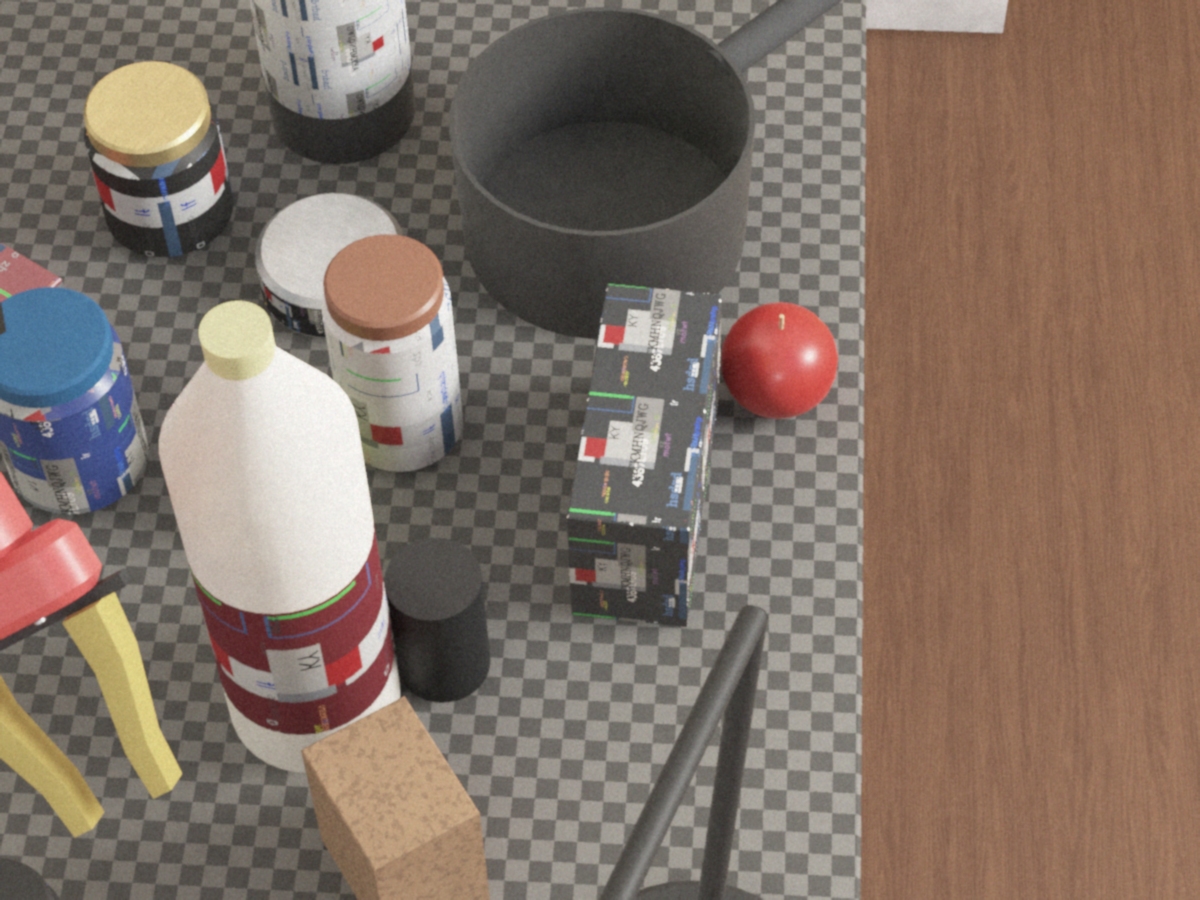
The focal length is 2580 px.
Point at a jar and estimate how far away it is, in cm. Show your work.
Position in the image: (67, 403)
Opposite edges: (30, 289), (92, 510)
Size in pixels = √((92 − 30)² + (510 − 289)²) = 230 px
Physical size ≈ 12.7 cm
Depth = focal length × physical size ÷ size in pixels = 2580 × 12.7 ÷ 230 = 142.5 cm
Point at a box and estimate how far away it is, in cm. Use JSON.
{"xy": [395, 811], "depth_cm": 118.8}
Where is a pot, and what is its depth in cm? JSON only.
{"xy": [608, 157], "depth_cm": 153.3}
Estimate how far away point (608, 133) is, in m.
1.54
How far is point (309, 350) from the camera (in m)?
1.46
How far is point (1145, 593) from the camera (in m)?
2.32
